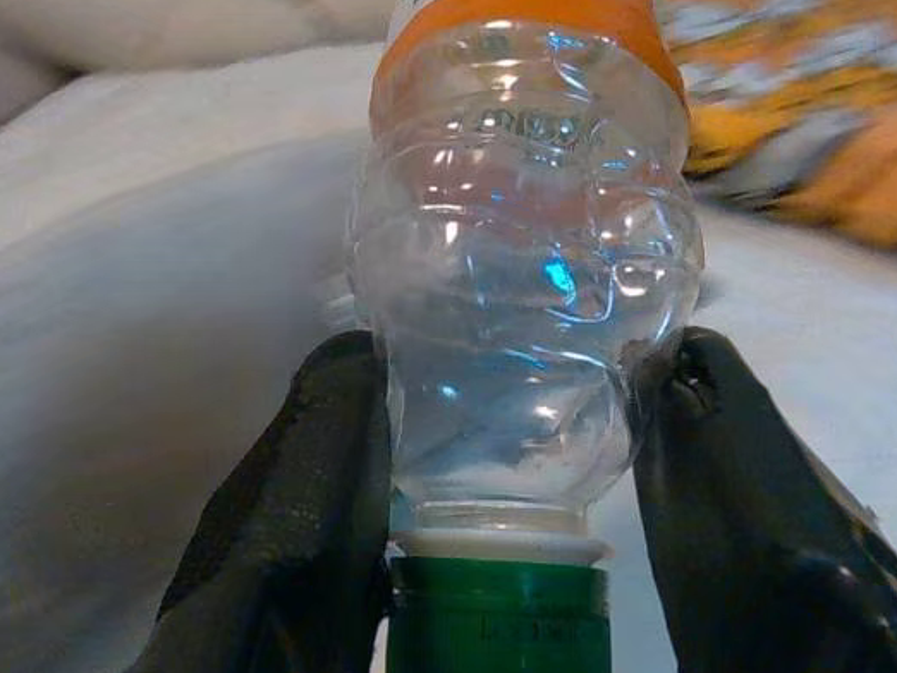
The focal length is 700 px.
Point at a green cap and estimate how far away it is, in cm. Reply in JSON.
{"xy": [497, 639], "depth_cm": 7.4}
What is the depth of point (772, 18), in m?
0.92
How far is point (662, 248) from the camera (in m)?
0.09
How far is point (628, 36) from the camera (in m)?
0.10
